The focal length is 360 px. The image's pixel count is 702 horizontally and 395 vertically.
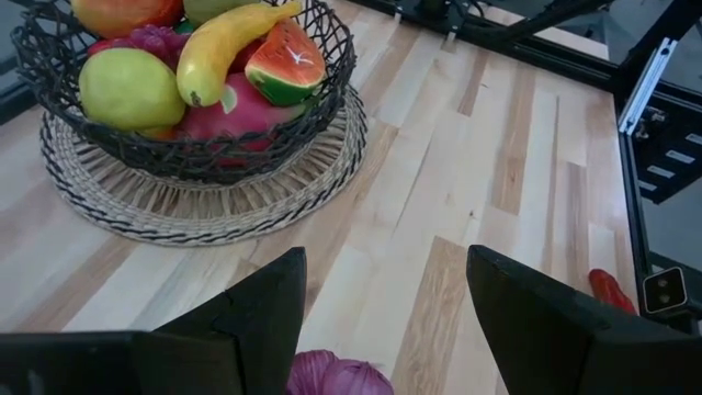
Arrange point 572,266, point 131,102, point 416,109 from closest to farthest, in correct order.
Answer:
point 131,102 < point 572,266 < point 416,109

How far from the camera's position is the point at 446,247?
389 millimetres

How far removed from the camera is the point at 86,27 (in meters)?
0.358

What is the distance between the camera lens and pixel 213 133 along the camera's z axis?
0.317 metres

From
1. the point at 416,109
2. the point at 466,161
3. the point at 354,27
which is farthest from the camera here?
the point at 354,27

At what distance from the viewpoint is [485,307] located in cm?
9.4

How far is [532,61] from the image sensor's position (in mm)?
648

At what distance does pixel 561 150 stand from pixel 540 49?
257 mm

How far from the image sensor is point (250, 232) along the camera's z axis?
359 millimetres

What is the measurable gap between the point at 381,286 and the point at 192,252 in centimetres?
18.6

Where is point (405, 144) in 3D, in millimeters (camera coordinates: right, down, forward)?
(68, -76, 473)

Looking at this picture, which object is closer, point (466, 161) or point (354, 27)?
point (466, 161)

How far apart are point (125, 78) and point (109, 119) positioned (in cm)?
3.5

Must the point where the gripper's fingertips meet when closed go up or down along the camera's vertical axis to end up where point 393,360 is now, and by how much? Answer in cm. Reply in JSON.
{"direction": "down", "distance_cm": 12.0}

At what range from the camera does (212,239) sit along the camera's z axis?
34.7 centimetres

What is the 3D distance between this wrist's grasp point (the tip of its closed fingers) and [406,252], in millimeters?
273

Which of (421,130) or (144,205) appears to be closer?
(144,205)

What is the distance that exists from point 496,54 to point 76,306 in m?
0.710

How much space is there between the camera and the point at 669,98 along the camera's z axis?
0.619m

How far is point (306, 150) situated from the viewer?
0.435m

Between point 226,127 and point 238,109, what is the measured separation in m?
0.021

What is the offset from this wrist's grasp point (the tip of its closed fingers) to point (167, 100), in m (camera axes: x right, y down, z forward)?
(-0.164, -0.102, 0.181)

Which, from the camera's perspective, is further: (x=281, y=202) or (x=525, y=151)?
(x=525, y=151)

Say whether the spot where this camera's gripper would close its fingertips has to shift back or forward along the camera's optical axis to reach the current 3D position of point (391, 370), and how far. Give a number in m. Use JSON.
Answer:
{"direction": "forward", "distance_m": 0.197}

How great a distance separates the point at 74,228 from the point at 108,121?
0.129 meters

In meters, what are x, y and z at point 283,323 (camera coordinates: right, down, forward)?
(-0.016, 0.028, 0.082)

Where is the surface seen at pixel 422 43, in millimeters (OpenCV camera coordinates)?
(122, -283, 632)
